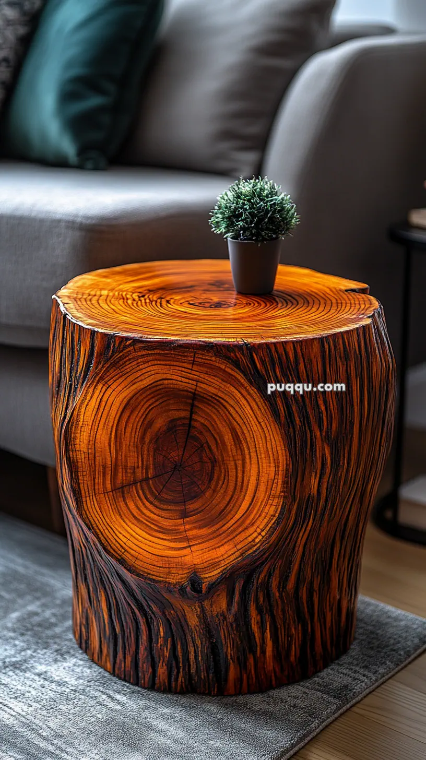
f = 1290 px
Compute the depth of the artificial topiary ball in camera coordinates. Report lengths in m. approx. 1.61 meters
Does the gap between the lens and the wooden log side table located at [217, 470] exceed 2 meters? no
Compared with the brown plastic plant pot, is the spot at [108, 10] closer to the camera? no
